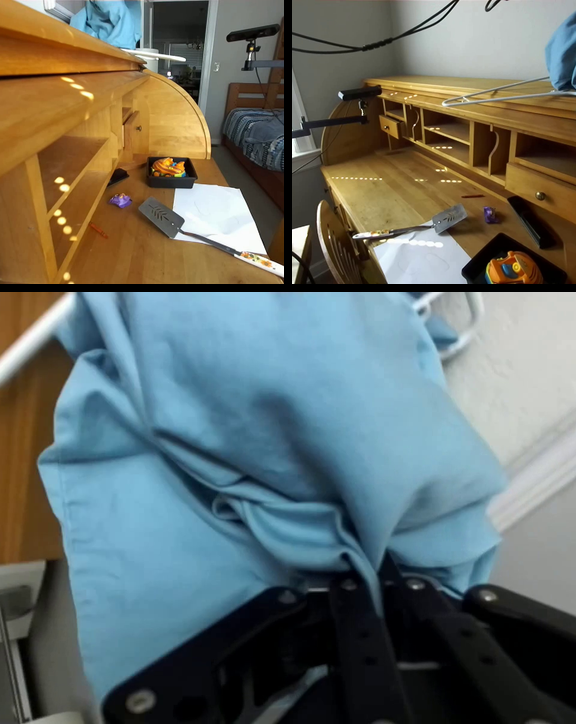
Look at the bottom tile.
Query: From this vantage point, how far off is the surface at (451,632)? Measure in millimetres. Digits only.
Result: 99
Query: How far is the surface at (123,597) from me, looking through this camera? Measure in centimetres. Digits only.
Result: 13.0
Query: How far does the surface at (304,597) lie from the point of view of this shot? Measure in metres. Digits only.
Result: 0.122
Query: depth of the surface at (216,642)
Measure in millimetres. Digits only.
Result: 102
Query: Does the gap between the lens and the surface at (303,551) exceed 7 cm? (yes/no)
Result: Yes
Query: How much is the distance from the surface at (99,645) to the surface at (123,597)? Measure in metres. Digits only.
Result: 0.015
